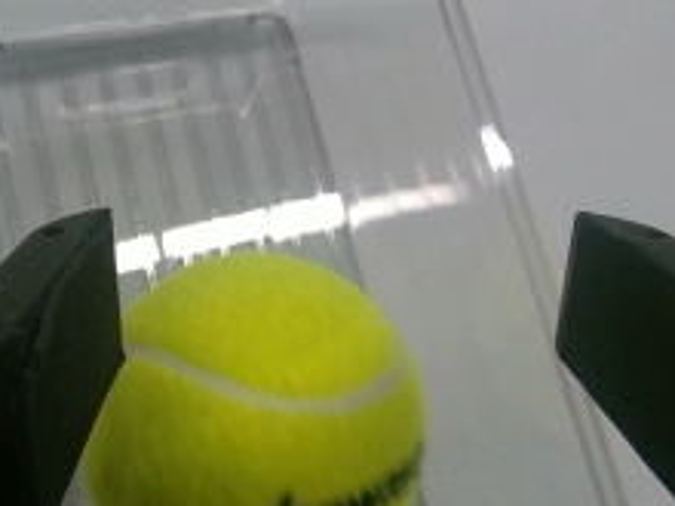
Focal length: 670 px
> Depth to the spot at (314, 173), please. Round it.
about 8 inches
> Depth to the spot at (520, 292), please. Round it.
about 8 inches
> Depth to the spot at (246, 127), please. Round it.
about 7 inches
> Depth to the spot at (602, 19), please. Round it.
about 9 inches
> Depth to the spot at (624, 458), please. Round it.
about 8 inches
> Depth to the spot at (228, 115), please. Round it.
about 7 inches
